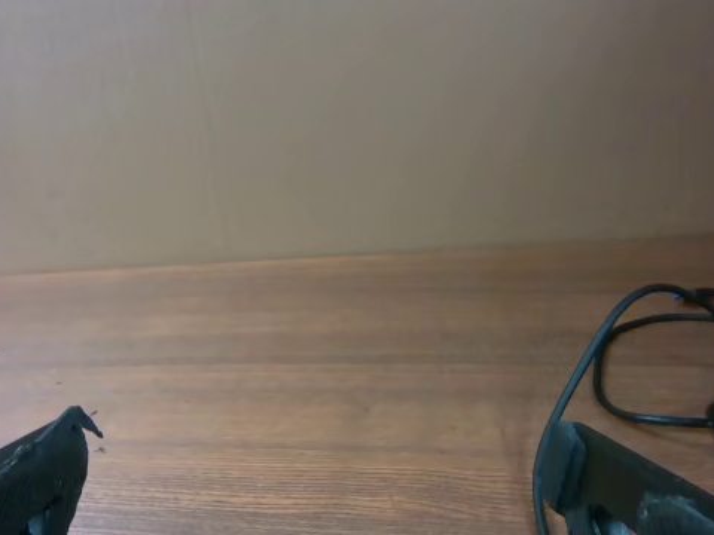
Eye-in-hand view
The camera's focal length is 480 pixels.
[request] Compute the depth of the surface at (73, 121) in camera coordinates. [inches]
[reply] 22.8 inches
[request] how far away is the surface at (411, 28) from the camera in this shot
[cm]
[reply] 52.1 centimetres
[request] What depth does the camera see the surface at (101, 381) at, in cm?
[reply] 43.0 centimetres
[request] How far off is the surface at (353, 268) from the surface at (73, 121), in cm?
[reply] 39.8 centimetres
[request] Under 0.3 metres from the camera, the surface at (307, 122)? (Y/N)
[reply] N
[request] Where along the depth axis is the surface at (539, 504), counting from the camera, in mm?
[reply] 291 millimetres
